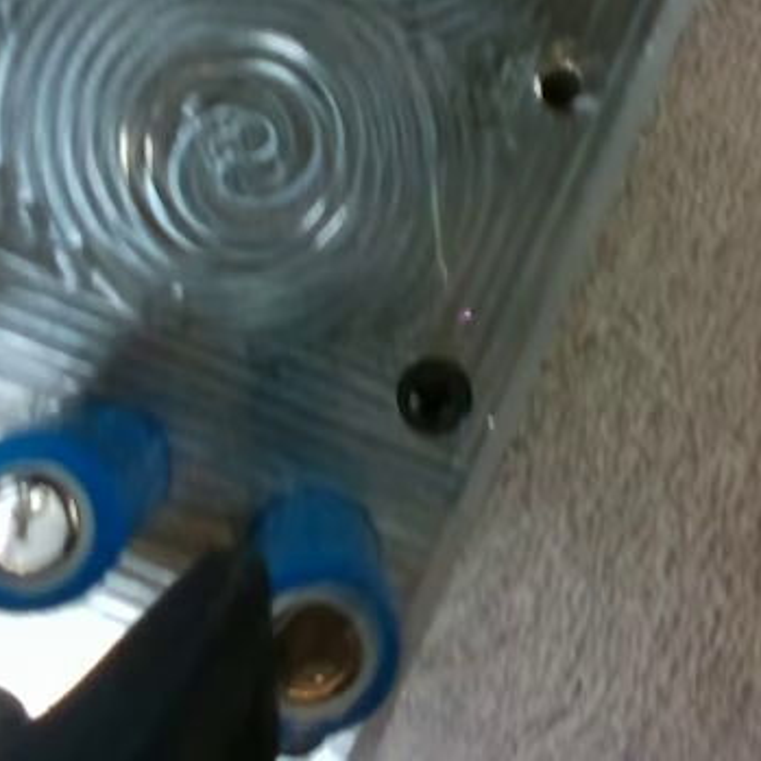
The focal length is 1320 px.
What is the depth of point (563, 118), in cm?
19.0
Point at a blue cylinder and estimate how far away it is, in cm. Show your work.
Position in the image: (42, 509)
Edges: (26, 431), (91, 586)
Apparent size = √((91 - 26)² + (586 - 431)²) = 168 px
Physical size ≈ 1.7 cm
Distance = focal length · physical size / apparent size = 1320 · 1.7 / 168 = 13.4 cm
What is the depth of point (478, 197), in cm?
18.7
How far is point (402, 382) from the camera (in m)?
0.184
